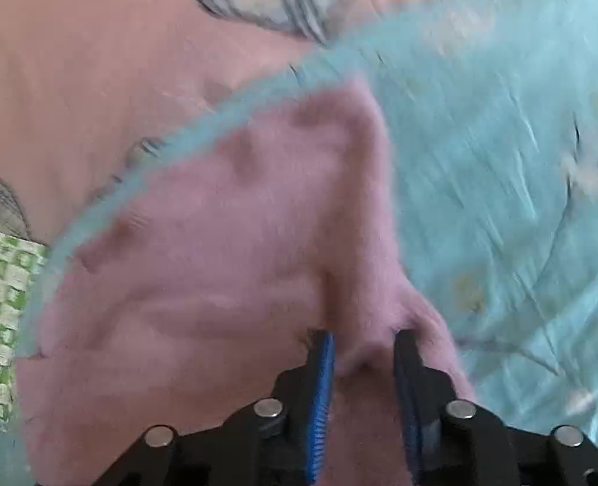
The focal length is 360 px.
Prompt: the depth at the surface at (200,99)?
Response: From where the picture was taken, the surface at (200,99) is about 34.5 cm away.

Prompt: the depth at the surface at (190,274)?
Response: From where the picture was taken, the surface at (190,274) is about 22.8 cm away.

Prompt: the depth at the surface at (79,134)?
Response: From where the picture was taken, the surface at (79,134) is about 35.6 cm away.

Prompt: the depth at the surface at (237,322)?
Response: From where the picture was taken, the surface at (237,322) is about 19.6 cm away.

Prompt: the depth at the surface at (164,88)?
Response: From where the picture was taken, the surface at (164,88) is about 33.1 cm away.

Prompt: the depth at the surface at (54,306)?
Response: From where the picture was taken, the surface at (54,306) is about 36.4 cm away.

